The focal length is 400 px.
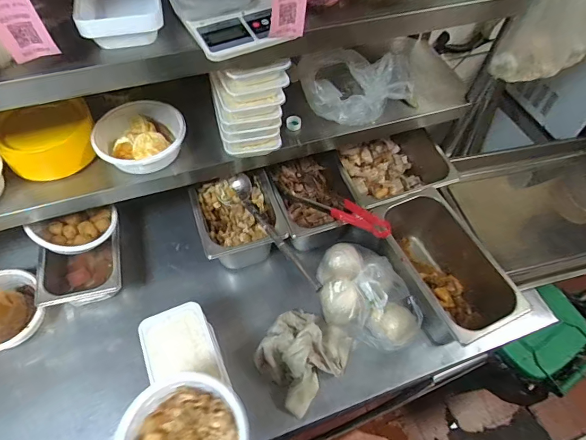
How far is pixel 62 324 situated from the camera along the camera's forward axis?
2.834 feet

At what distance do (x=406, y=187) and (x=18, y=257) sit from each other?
0.94 meters

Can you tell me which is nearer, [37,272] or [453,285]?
[37,272]

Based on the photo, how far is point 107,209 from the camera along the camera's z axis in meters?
0.87

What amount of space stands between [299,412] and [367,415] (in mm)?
201

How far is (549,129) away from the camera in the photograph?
1.30 m

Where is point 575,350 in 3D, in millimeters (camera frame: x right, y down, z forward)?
(899, 415, 1261)

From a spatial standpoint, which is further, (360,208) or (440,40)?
(440,40)

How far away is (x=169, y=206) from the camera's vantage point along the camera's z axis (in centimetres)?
92.8

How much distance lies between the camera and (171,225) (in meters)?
0.93

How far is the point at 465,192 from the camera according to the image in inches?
49.11

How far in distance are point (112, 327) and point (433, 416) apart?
127.7 centimetres

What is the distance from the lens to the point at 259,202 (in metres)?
0.89

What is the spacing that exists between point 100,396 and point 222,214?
0.44 metres

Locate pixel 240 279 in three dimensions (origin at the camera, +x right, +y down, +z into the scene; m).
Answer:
(-0.123, 0.138, 0.922)

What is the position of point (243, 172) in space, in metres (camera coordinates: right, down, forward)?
(-0.115, -0.110, 0.929)

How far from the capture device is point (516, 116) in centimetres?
139.8

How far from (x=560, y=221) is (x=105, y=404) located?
1.44 meters

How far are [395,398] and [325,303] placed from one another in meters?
0.29

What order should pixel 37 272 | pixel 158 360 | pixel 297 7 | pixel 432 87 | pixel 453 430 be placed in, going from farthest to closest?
pixel 453 430, pixel 432 87, pixel 37 272, pixel 158 360, pixel 297 7

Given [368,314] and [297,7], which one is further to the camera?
[368,314]

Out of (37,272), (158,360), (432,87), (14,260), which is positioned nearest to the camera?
(158,360)

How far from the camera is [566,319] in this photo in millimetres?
1219
